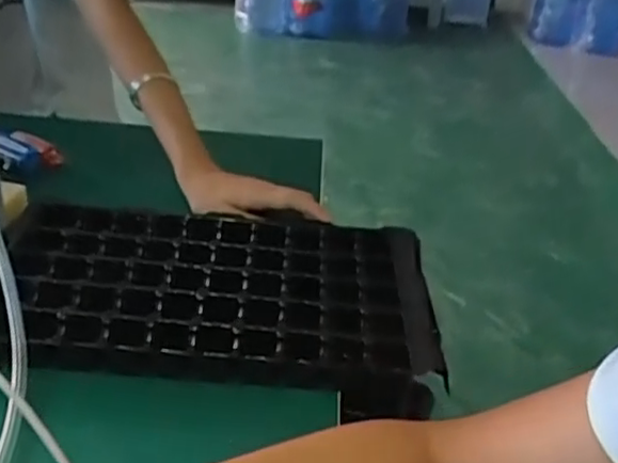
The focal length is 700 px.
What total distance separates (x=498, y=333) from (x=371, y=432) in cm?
135.0

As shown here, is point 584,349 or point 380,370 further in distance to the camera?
point 584,349

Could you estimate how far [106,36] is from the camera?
798 mm

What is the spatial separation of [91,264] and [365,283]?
231 millimetres

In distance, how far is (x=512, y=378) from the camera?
151.1cm

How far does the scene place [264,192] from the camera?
67.1 centimetres

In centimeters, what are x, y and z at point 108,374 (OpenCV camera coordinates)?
(-14.6, 10.4, 50.6)

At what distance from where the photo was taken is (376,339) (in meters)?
0.541

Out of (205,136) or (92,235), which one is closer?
(92,235)

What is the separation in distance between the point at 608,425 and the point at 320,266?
1.123 ft

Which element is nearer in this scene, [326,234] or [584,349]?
[326,234]

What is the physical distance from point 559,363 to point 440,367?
1221 millimetres

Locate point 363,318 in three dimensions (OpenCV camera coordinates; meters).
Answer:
(0.044, 0.070, 0.560)

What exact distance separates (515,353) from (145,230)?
3.878 ft

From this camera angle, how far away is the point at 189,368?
50.5 centimetres

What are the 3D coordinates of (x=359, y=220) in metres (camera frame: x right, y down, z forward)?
(0.171, -0.038, 2.377)

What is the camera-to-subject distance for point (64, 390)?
507mm

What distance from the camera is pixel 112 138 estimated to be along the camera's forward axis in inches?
31.49

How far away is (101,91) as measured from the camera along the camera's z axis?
1.035 meters

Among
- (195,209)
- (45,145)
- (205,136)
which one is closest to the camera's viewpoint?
(195,209)

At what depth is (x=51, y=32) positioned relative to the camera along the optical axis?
96.2 cm

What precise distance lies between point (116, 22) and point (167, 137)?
0.144 meters

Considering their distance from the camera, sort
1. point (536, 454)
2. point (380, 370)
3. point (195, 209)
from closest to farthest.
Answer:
1. point (536, 454)
2. point (380, 370)
3. point (195, 209)
